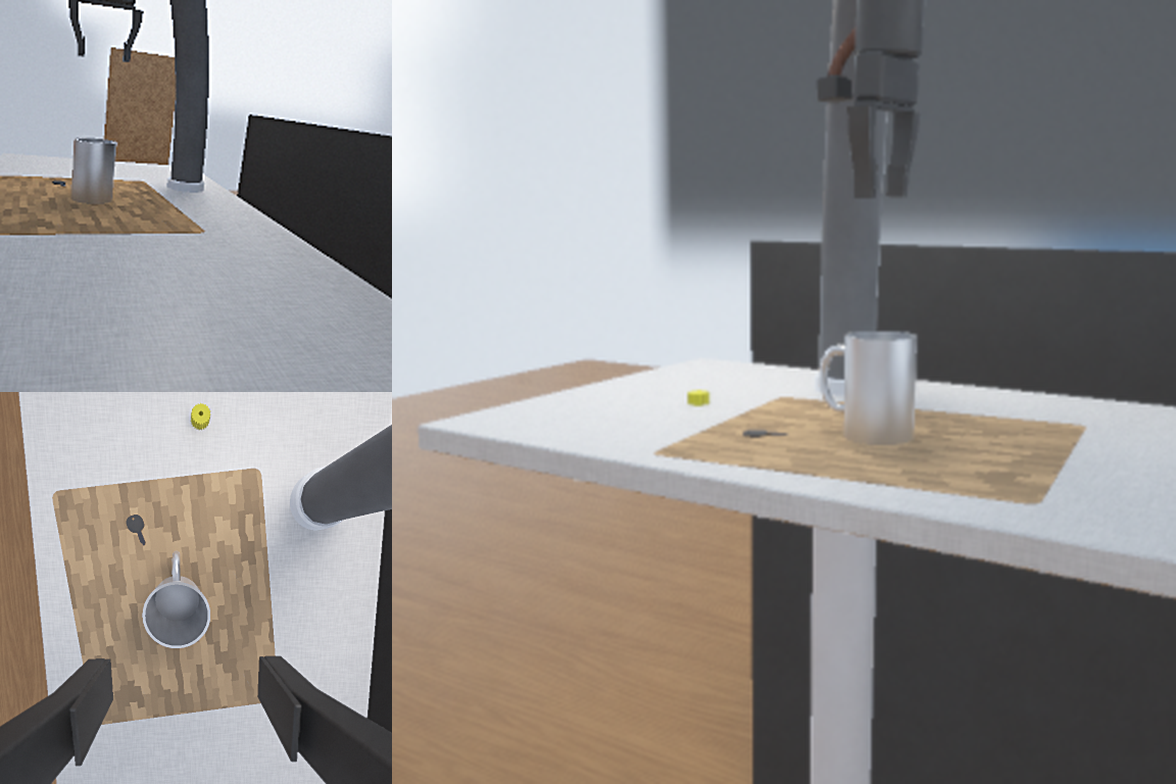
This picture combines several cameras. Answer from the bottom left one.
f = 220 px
- To aim at the gear, where should the TCP go, across and up or down? Give it in cm. Tell me briefly.
- Jog 2.4 cm right and 25.1 cm up.
- Robot, how far forward along the tool axis is the gear from your fingertips? Give it in cm. Tell me briefly.
- 25.4 cm forward.
